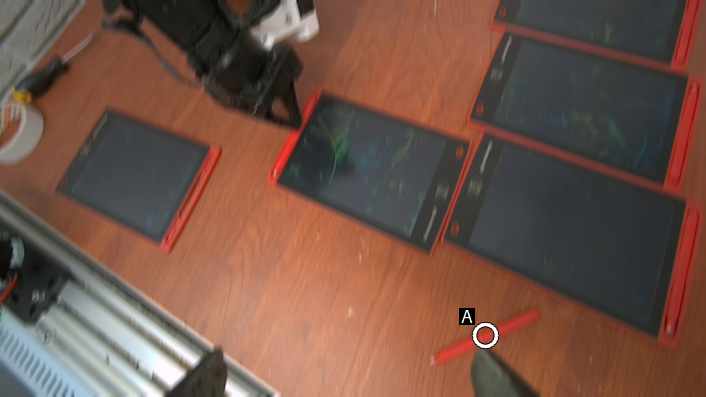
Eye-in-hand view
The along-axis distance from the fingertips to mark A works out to 13.4 centimeters.
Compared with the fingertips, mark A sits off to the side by 12.9 centimeters to the right.
